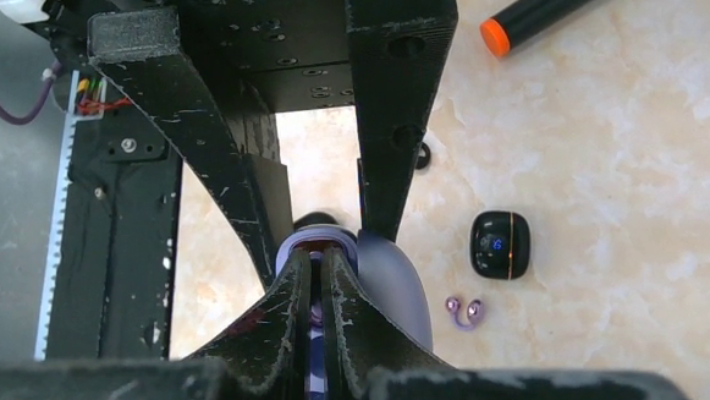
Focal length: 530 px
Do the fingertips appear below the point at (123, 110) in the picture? Yes.
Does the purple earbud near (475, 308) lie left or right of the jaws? Hmm, right.
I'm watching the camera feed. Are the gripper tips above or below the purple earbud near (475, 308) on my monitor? The gripper tips appear above the purple earbud near (475, 308) in the 2D image.
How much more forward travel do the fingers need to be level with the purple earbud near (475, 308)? Around 4.4 in to go.
